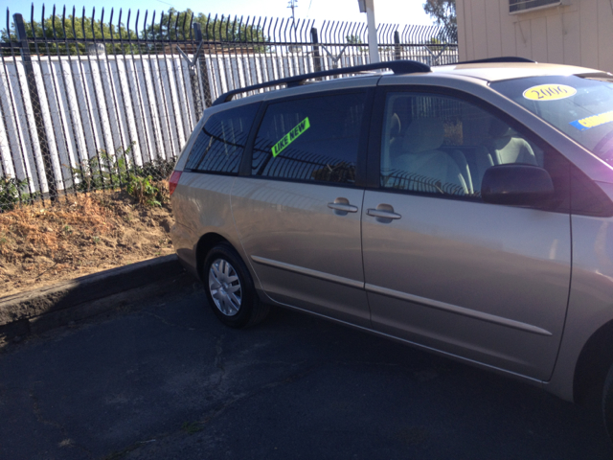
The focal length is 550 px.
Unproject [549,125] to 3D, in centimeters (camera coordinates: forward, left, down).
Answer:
(250, -110, -48)

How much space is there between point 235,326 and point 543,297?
2.51 meters

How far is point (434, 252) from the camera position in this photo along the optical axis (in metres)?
2.74

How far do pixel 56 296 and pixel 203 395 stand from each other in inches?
79.5

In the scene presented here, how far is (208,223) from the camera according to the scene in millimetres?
4227

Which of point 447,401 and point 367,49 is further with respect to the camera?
point 367,49

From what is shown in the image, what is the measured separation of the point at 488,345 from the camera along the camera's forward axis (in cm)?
267

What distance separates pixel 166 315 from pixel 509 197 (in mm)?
3278

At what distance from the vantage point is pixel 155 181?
25.2ft

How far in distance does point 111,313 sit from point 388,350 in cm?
258

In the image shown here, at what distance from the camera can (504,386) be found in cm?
318

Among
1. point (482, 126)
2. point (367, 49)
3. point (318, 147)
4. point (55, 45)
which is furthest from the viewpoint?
point (367, 49)

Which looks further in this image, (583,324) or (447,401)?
(447,401)

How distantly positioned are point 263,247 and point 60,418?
5.27 ft

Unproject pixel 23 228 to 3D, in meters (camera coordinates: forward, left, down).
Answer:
(6.07, 3.11, -0.02)

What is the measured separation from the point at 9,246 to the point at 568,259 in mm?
5504

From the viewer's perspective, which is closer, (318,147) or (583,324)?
(583,324)

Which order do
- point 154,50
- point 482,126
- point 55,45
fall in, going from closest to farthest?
point 482,126 → point 55,45 → point 154,50

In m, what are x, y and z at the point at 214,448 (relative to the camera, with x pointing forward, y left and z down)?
(2.86, 0.48, 1.13)

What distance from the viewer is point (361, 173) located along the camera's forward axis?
3.13 metres

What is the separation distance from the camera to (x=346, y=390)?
130 inches

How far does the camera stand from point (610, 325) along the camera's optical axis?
224 centimetres

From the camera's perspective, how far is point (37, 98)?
6375 mm
